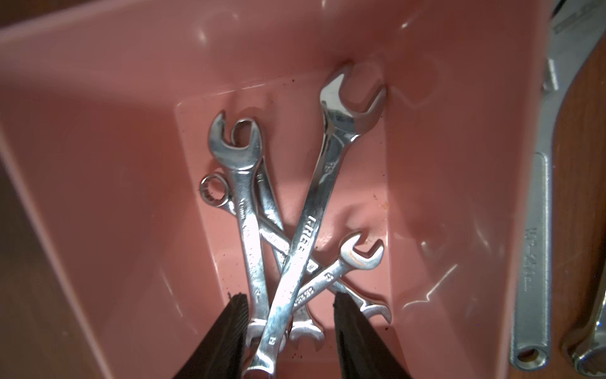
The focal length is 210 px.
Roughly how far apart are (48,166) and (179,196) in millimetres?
67

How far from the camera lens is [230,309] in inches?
2.97

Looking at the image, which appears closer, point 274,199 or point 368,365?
point 368,365

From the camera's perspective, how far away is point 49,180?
0.08m

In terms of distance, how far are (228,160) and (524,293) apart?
0.21 m

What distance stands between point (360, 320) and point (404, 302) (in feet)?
0.32

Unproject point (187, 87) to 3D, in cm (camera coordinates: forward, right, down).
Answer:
(12.3, -6.3, -5.4)

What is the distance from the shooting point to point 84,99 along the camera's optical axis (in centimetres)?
8.9

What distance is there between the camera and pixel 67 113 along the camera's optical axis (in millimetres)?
84

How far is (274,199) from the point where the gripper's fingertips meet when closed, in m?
0.07

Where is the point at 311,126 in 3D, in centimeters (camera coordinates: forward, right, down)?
(13.8, 1.0, -3.7)

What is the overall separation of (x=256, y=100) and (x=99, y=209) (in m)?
0.10

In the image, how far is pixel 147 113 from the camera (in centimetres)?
12.1

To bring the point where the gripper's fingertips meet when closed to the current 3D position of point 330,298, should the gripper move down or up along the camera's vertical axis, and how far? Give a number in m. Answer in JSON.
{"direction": "down", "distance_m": 0.031}

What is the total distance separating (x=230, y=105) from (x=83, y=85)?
69 mm

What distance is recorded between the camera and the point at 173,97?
5.14 inches

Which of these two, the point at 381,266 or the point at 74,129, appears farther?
the point at 381,266

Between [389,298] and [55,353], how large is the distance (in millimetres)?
316

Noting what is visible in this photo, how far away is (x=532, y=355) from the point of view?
6.32 inches

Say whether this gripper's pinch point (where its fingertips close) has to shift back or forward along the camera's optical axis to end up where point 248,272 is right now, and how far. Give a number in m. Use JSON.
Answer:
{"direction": "forward", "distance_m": 0.058}

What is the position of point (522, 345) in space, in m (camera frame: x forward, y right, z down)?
(0.154, 0.165, 0.107)

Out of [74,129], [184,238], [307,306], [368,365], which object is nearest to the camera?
[368,365]

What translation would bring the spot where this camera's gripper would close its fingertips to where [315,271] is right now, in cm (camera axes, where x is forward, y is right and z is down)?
(6.4, 1.5, 0.8)

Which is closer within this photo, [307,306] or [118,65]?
[118,65]

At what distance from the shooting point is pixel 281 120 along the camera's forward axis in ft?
0.45

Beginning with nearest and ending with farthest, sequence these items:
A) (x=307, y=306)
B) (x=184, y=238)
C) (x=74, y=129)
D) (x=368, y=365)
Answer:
(x=368, y=365)
(x=74, y=129)
(x=184, y=238)
(x=307, y=306)

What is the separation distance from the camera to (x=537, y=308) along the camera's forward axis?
148 millimetres
